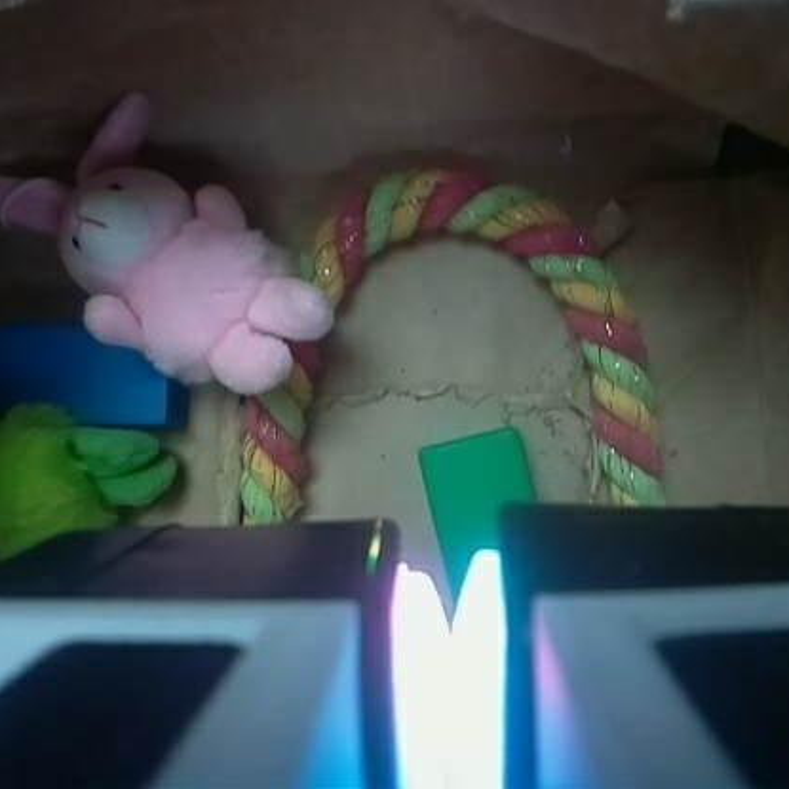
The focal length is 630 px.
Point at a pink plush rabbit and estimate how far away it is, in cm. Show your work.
Position in the image: (192, 289)
Endpoints: (83, 320), (227, 190)
Apparent span = √((227 − 83)² + (320 − 190)²) = 194 px
True span ≈ 5.2 cm
Depth = focal length × true span / apparent span = 630 × 5.2 / 194 = 16.9 cm
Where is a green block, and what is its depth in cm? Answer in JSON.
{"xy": [476, 474], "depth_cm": 18.8}
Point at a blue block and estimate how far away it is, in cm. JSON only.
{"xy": [103, 384], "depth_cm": 18.2}
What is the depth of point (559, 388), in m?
0.196
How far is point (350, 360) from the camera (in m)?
0.200
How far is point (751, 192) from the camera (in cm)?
18.8
